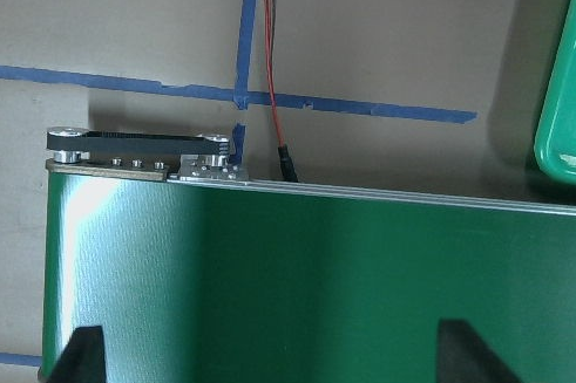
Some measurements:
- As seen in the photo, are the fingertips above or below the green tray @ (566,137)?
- Below
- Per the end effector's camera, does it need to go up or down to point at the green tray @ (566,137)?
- Up
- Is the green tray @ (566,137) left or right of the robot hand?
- Right
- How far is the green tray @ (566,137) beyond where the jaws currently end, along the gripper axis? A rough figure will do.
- 268 millimetres
